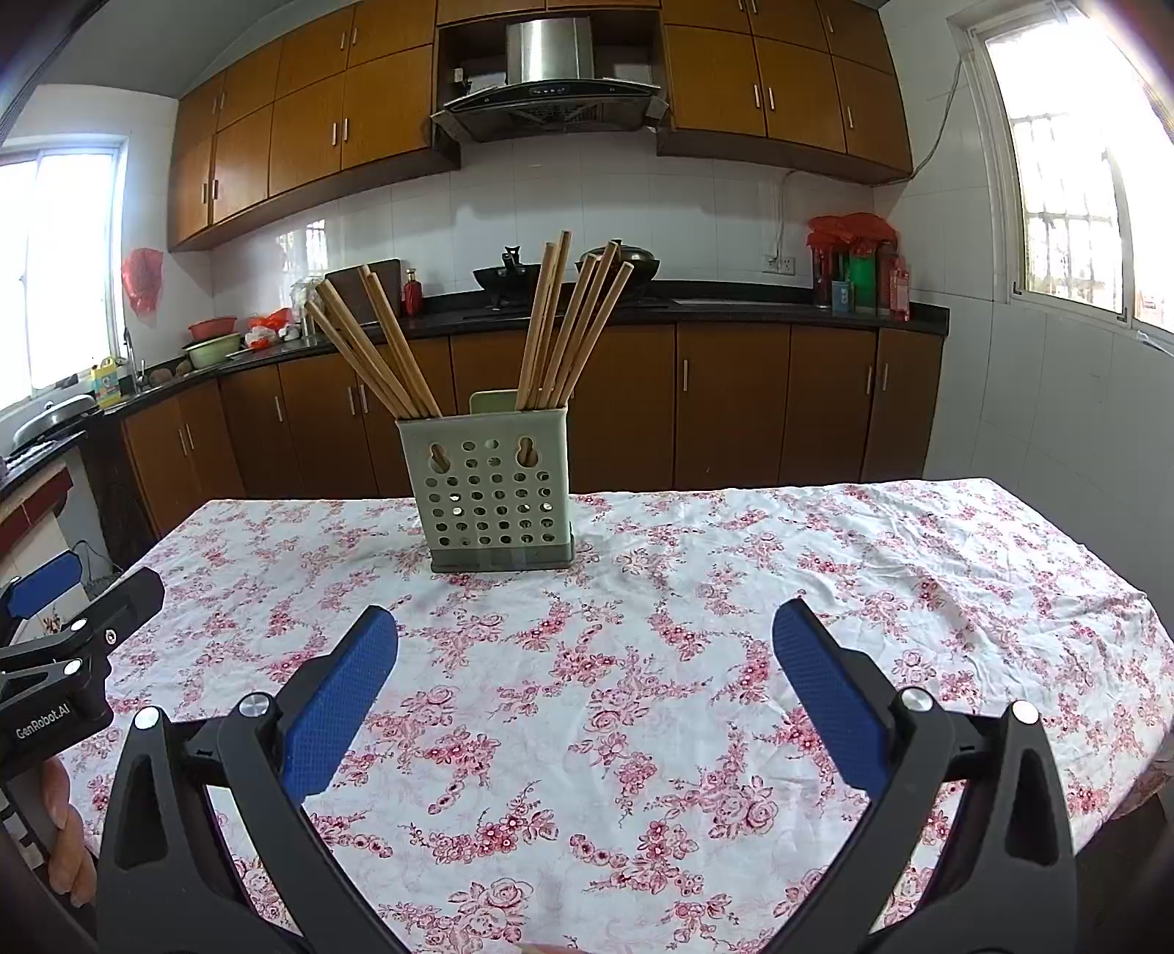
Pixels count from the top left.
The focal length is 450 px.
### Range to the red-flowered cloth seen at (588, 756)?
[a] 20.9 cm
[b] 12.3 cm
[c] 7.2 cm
a

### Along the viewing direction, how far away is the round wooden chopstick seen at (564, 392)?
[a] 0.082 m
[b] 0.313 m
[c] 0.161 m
b

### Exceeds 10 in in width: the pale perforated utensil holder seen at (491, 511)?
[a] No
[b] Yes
a

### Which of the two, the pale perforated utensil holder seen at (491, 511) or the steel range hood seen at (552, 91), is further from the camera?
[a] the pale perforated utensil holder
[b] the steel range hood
b

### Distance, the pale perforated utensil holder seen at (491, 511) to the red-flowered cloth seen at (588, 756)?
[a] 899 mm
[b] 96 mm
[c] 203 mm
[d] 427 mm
c

